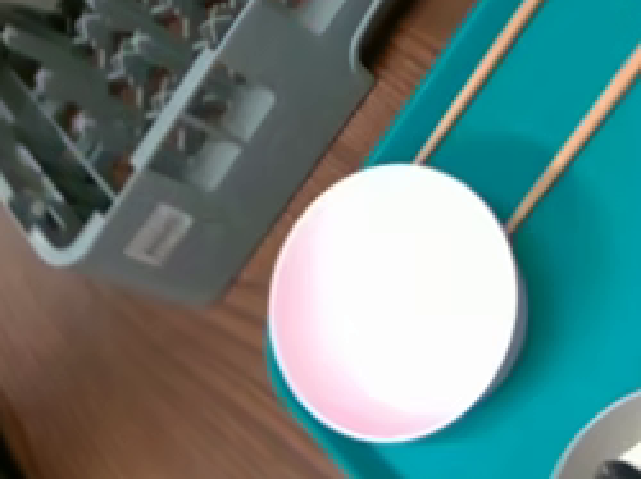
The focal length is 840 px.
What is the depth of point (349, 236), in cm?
39.6
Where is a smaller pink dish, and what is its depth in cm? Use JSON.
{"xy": [398, 300], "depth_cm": 39.4}
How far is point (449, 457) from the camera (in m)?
0.375
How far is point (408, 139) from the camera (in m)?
0.420
